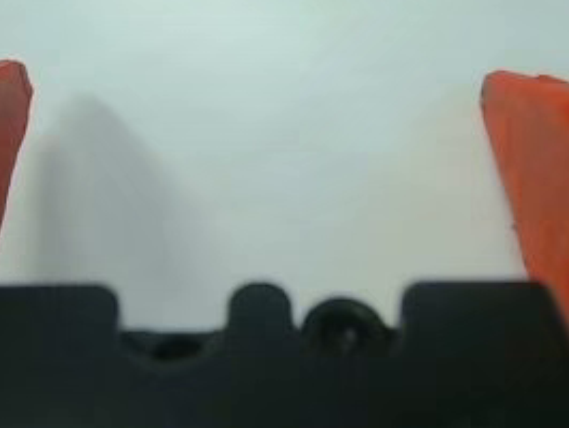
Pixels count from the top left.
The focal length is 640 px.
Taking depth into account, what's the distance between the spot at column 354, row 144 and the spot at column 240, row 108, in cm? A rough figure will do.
3 centimeters
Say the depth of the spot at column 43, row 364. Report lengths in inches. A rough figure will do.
2 inches
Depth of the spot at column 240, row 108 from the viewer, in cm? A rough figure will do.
14 centimeters
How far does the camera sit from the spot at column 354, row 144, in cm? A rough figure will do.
14 centimeters
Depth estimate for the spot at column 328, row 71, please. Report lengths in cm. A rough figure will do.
14 centimeters
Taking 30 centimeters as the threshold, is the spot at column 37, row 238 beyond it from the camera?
no
